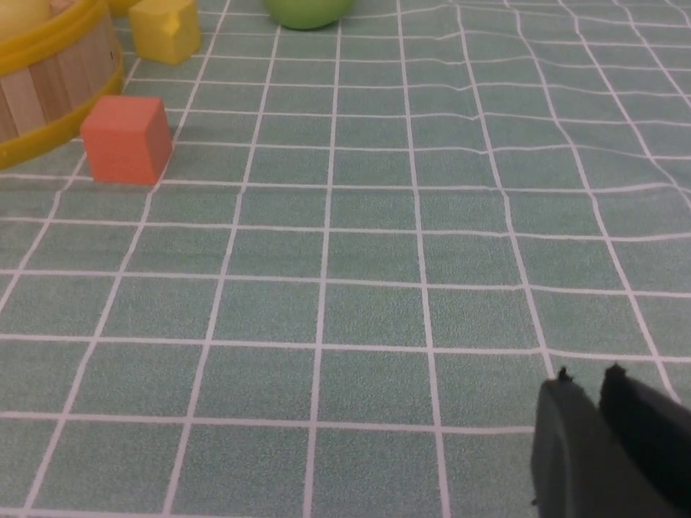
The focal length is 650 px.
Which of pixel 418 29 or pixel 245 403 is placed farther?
pixel 418 29

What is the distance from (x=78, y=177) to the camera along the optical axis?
1.319 feet

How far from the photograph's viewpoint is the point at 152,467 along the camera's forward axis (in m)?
0.249

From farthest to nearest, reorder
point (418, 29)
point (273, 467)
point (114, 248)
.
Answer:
point (418, 29)
point (114, 248)
point (273, 467)

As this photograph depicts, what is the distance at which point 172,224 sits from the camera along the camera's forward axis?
36.3 centimetres

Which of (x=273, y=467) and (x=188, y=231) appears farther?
(x=188, y=231)

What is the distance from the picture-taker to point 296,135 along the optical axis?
0.432 m

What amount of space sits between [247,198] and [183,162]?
0.063 meters

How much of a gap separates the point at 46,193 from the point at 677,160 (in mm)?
382

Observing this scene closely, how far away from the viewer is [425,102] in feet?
1.483

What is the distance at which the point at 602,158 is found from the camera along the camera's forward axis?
0.406 metres

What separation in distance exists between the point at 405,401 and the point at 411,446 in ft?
0.069

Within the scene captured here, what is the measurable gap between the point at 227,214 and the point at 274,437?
148 mm

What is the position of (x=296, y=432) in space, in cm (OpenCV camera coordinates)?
(-2.0, 7.0, 26.1)

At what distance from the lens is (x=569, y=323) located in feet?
1.001

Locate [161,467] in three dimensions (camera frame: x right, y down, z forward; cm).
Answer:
(-7.1, 8.0, 24.9)

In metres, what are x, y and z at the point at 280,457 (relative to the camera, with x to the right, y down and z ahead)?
(-0.025, 0.078, 0.253)

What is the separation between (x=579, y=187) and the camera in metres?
0.383

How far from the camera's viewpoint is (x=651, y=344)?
29.6 centimetres

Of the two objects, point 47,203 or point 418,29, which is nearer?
point 47,203

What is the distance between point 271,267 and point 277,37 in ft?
0.963

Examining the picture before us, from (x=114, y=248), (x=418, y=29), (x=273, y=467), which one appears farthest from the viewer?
(x=418, y=29)

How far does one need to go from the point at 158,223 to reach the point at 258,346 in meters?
0.113
